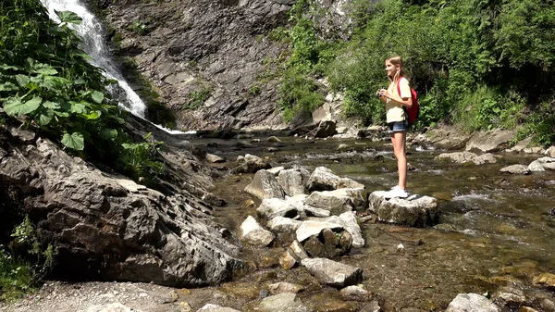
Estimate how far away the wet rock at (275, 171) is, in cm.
829.7
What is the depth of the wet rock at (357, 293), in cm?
345.9
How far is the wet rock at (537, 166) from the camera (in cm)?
860.9
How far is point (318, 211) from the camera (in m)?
5.586
